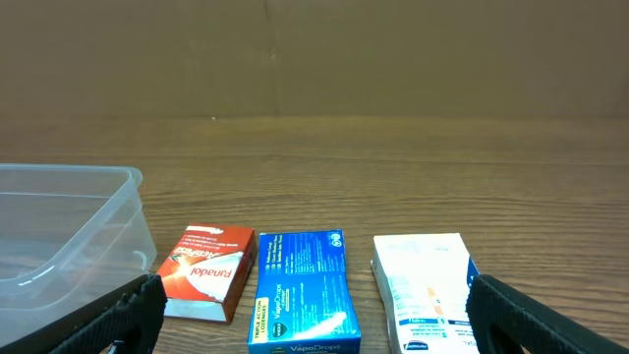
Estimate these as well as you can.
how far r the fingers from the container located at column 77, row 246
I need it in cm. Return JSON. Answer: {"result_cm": 21.3}
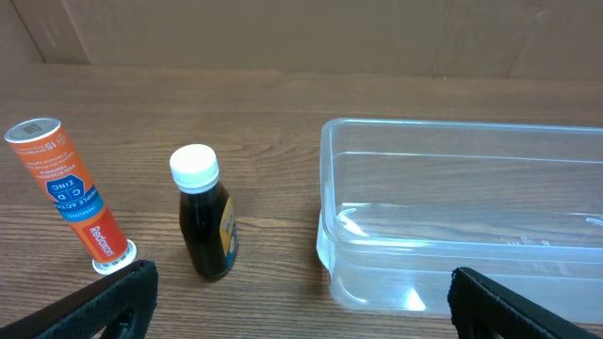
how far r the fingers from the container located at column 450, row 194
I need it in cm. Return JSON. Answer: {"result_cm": 26.2}
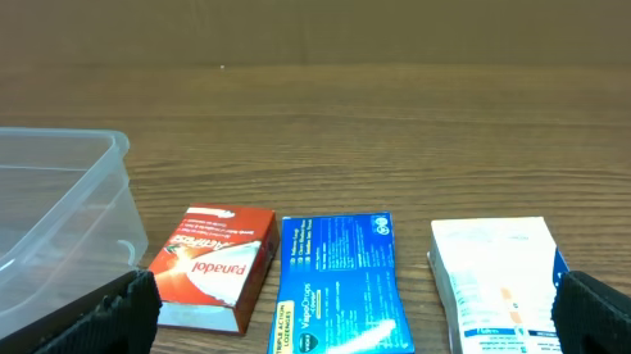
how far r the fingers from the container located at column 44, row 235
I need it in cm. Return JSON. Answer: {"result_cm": 21.1}
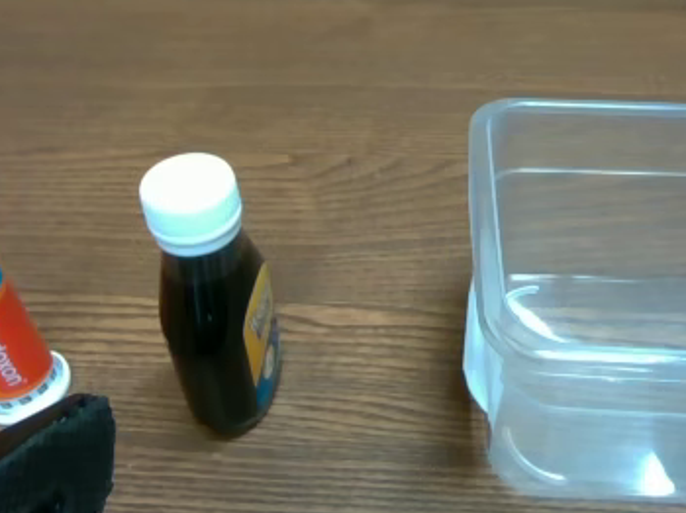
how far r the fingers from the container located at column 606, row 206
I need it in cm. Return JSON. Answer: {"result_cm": 24.1}
